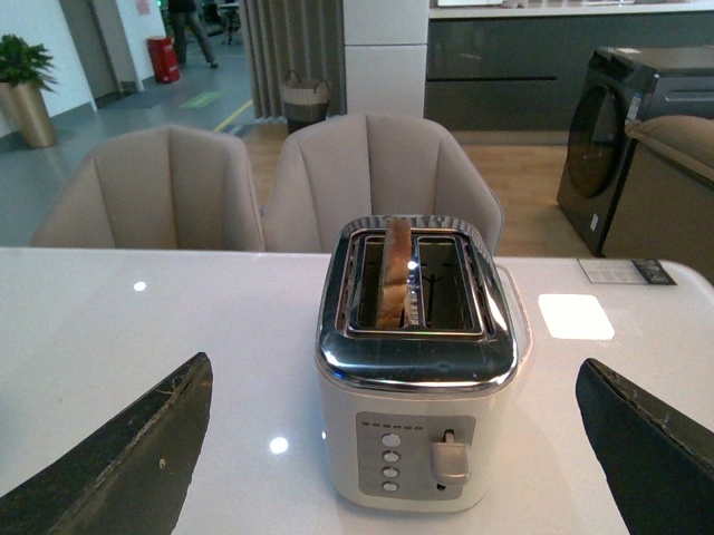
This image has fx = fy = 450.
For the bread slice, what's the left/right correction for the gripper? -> right 1 in
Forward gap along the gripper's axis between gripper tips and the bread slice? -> 11 in
